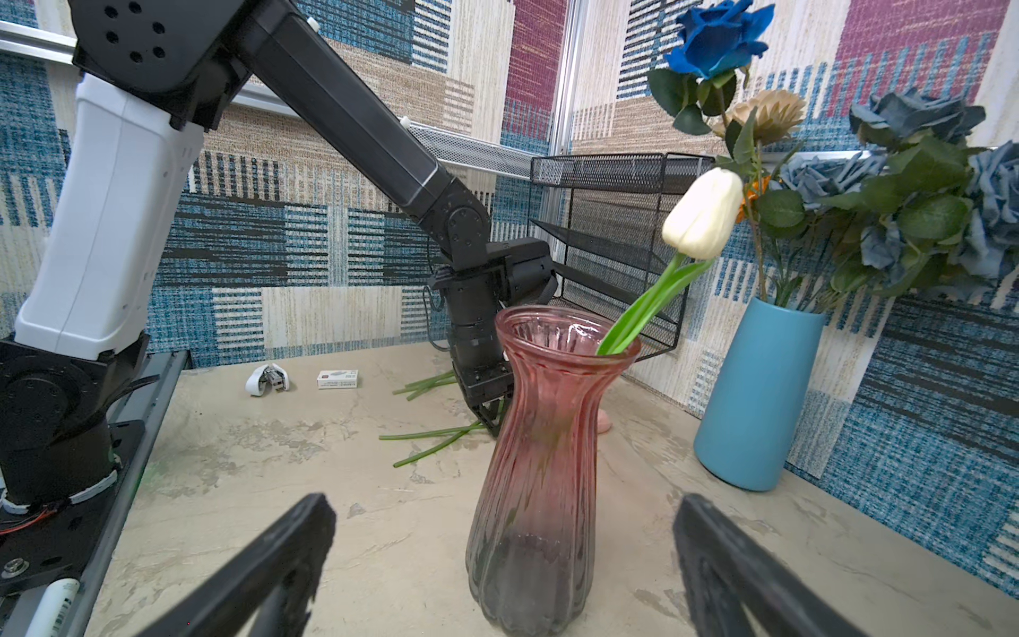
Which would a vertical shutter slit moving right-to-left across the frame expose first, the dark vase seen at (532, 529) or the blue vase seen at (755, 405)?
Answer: the blue vase
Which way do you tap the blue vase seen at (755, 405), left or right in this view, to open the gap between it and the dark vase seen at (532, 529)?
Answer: right
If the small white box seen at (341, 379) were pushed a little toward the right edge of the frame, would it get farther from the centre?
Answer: no
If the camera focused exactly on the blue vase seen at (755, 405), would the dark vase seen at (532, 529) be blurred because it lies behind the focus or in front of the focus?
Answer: in front of the focus
